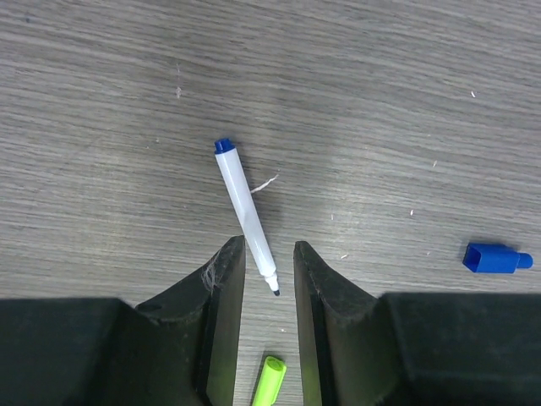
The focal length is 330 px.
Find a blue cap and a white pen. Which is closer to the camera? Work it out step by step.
Blue cap: at (483, 258), depth ≈ 17.4 cm
White pen: at (226, 154), depth ≈ 14.5 cm
Comparison: 14.5 < 17.4
Answer: white pen
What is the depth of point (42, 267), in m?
0.165
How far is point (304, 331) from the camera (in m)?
0.095
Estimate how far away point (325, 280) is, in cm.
9.4
